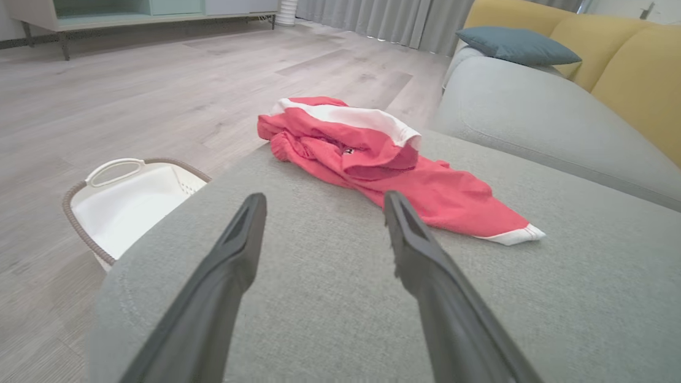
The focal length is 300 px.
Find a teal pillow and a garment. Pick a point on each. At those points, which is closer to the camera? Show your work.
Teal pillow: pixel (518, 46), depth: about 147.7 cm
Garment: pixel (351, 144), depth: about 34.2 cm
Comparison: 34.2 < 147.7
Closer: garment
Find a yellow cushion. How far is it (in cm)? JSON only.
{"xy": [654, 87], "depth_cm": 92.8}
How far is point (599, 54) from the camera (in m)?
1.376
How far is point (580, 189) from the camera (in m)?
0.398
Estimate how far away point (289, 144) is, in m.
0.343
